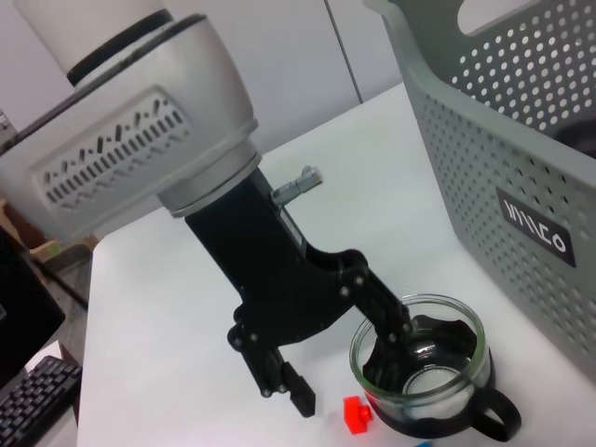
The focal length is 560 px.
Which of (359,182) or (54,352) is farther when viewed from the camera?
(54,352)

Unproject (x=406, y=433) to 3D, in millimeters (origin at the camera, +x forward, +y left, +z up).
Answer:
(315, -57, -114)

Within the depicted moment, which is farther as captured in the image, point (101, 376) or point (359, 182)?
point (359, 182)

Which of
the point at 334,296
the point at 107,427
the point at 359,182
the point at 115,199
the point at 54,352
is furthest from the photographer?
the point at 54,352

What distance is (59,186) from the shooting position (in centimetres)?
22.3

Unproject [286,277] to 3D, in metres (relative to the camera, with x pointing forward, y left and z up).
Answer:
(0.274, 0.009, -0.025)

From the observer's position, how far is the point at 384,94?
699mm

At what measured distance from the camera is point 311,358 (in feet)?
1.30

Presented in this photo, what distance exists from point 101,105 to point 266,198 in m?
0.08

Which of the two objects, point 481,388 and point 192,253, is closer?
point 481,388

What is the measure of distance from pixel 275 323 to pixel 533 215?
13.5 centimetres

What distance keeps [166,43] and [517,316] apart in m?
0.27

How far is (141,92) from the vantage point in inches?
8.19

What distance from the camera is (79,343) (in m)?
1.92

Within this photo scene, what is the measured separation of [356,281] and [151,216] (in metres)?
0.46

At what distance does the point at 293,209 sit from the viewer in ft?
1.86

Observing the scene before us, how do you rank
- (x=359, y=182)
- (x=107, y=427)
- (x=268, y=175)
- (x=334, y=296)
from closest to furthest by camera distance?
(x=334, y=296)
(x=107, y=427)
(x=359, y=182)
(x=268, y=175)

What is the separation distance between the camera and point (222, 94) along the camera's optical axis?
0.714 ft

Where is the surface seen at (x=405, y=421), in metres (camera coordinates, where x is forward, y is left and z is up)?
(0.306, -0.055, -0.105)

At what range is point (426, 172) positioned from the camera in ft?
1.72

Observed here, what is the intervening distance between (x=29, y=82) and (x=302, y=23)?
0.32m

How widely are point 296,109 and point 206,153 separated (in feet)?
1.68

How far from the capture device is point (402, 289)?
414 mm
